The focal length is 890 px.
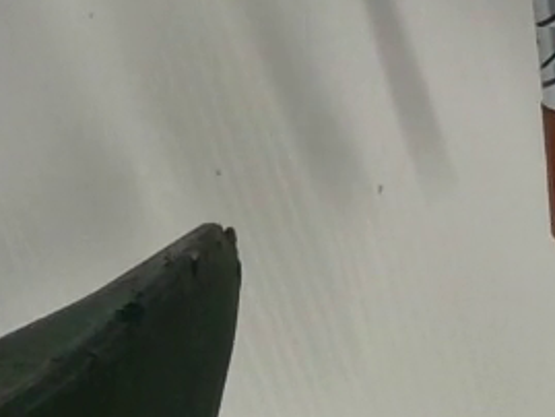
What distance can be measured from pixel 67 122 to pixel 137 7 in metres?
0.031

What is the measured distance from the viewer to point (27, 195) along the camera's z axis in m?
0.199

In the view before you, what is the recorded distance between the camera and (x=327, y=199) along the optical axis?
9.65 inches

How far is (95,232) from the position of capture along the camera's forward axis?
208mm

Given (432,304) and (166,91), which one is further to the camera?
(432,304)

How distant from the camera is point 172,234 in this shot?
0.219 m

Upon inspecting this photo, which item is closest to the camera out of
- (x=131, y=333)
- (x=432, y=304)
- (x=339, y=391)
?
(x=131, y=333)

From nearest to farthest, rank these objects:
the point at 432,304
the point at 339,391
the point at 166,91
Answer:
the point at 166,91 < the point at 339,391 < the point at 432,304

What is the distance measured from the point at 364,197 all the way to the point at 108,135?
3.02 inches

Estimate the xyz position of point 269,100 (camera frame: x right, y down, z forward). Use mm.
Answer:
(-2, -28, 233)

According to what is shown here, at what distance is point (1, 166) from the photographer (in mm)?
196

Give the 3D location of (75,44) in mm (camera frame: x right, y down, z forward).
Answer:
(-43, -36, 203)

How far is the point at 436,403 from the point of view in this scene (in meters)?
0.272

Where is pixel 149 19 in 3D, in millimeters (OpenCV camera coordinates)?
(-29, -44, 213)

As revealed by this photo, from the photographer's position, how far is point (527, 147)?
11.67 inches

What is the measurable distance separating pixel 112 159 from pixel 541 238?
0.519 feet

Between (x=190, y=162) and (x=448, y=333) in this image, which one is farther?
(x=448, y=333)

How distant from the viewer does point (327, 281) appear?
0.807 ft

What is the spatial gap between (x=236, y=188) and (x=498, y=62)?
109 millimetres

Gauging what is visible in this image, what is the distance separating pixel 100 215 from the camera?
208mm

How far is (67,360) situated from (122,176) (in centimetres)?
11.6

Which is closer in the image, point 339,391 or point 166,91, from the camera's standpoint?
point 166,91

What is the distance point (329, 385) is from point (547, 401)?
0.100 m
